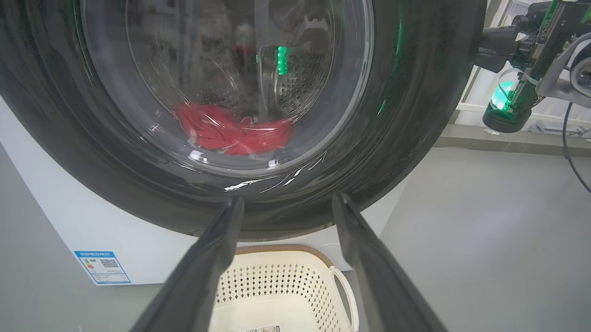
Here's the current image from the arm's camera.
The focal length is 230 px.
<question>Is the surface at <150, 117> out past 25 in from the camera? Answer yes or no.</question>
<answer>no</answer>
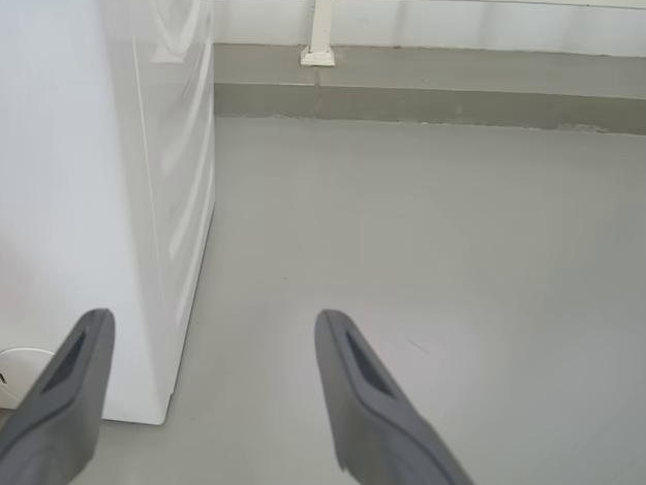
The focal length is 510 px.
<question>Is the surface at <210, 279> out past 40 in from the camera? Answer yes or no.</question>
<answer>no</answer>
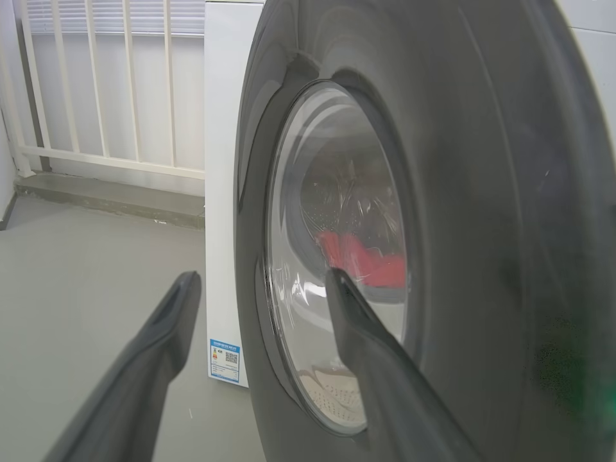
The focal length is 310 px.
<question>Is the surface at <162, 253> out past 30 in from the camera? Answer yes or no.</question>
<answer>yes</answer>
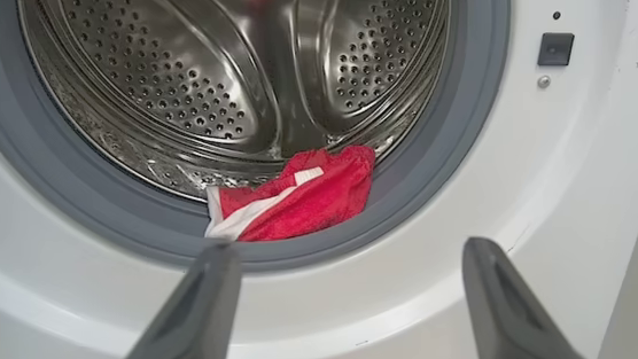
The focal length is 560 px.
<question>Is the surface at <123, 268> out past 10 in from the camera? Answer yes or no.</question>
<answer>yes</answer>
